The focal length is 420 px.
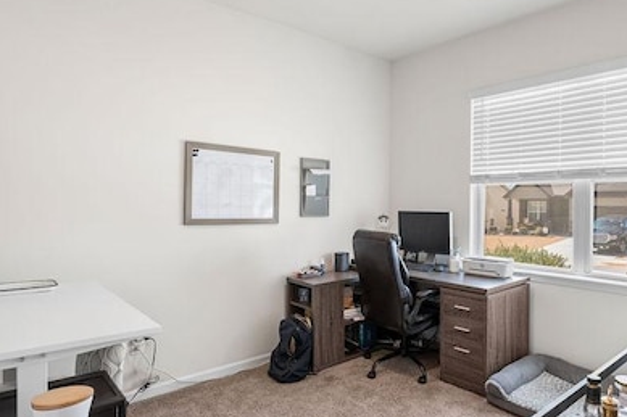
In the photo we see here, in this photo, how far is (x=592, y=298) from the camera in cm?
261

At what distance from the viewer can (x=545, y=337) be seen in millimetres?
2869

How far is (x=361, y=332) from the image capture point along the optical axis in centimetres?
357

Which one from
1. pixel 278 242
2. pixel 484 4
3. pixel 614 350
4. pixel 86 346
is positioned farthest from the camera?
pixel 278 242

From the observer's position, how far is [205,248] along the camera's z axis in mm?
3256

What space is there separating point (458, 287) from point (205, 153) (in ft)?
6.74

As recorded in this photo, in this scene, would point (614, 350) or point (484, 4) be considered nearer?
point (614, 350)

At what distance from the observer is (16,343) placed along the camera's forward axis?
60.1 inches

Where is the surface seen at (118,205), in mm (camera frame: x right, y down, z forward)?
(-1201, -17, 2944)

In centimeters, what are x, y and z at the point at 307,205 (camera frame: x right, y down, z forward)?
(-2, -3, 372)

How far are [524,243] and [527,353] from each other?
2.78ft

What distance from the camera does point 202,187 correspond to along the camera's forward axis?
3.23m

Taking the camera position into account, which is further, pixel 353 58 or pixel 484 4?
pixel 353 58

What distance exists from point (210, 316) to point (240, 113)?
1.54 meters

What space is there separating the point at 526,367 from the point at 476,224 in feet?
4.11

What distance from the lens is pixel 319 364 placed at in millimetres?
3253

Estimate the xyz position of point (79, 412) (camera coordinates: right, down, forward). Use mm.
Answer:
(-495, 448, 1014)

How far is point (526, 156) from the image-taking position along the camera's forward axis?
3.10m

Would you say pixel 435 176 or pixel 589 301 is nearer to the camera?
pixel 589 301

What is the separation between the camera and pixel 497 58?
327cm

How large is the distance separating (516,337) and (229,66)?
9.65ft

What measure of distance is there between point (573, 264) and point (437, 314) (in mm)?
1094

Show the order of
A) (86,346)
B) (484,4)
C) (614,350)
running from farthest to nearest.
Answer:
(484,4)
(614,350)
(86,346)
